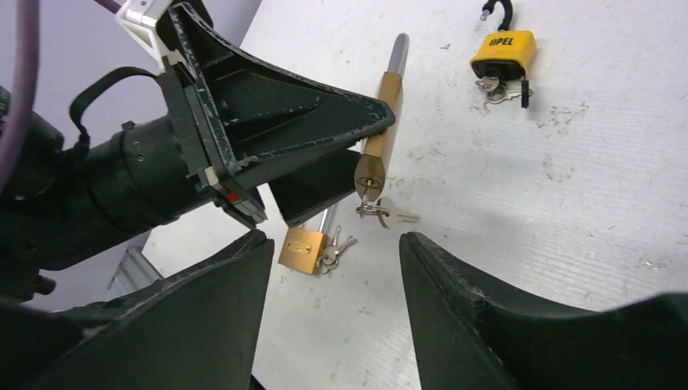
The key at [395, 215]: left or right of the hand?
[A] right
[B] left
[A]

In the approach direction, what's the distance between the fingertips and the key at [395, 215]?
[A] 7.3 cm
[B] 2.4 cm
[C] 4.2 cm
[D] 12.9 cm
[D]

